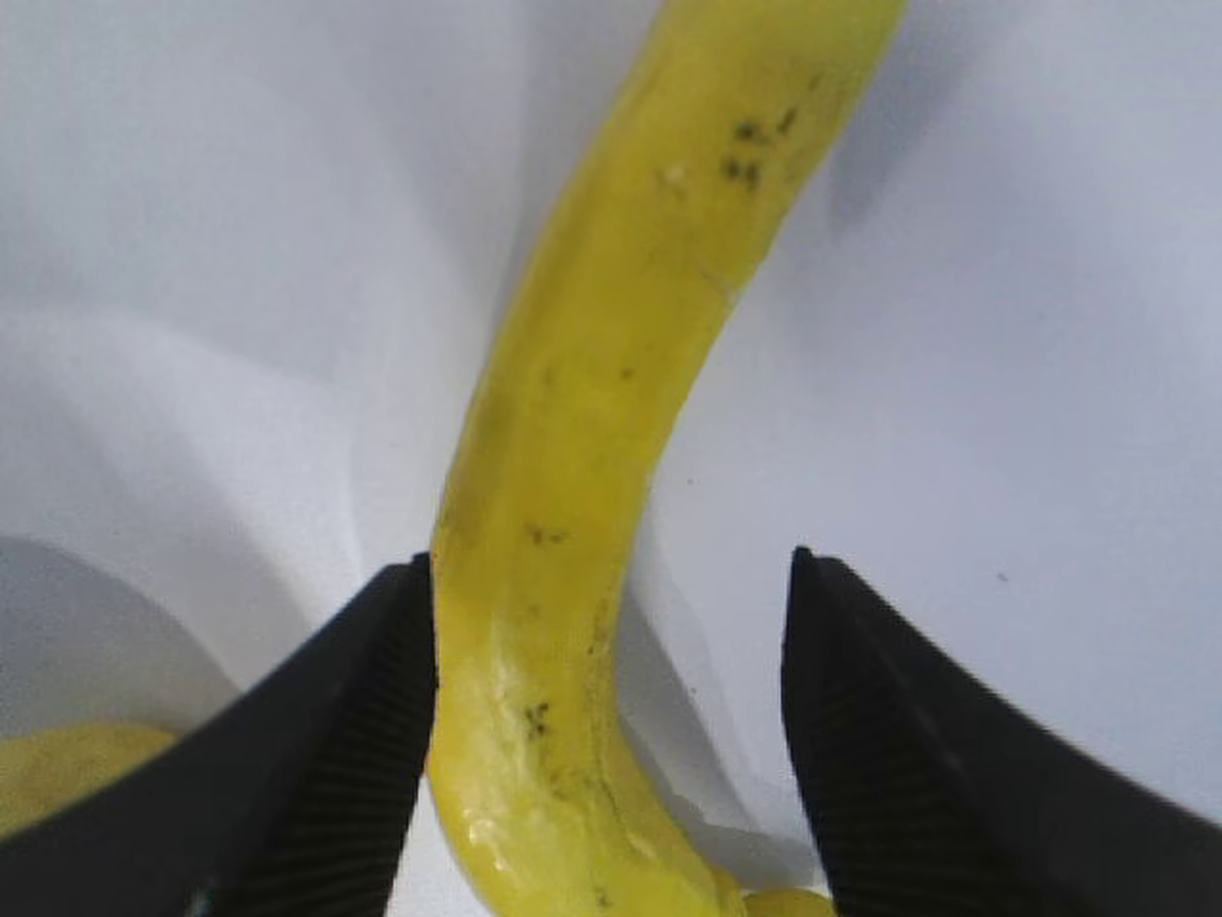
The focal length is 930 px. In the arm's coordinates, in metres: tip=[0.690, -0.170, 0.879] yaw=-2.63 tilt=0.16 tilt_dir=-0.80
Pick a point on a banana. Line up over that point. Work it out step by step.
Banana: at (739, 90)
Where the gripper would land: (608, 563)
Gap right in the image ≈ 0.018 m
Gap up in the image ≈ 0.067 m
Image right, in the arm's axes = (cos(yaw), sin(yaw)) = (cos(-2.63), sin(-2.63)) = (-0.872, -0.490)
Image up, in the arm's axes = (-sin(yaw), cos(yaw)) = (0.490, -0.872)
Move = gap right × image right + gap up × image up = 0.018 × (-0.872, -0.490) + 0.067 × (0.490, -0.872) = (0.017, -0.067) m
Target = tip + move = (0.690, -0.170) + (0.017, -0.067) = (0.707, -0.237) m
Distance to move = √(0.017² + (-0.067)²) = 0.069 m
Lined up before moving (within 0.02 m)? 0.069 ≥ 0.02, so no
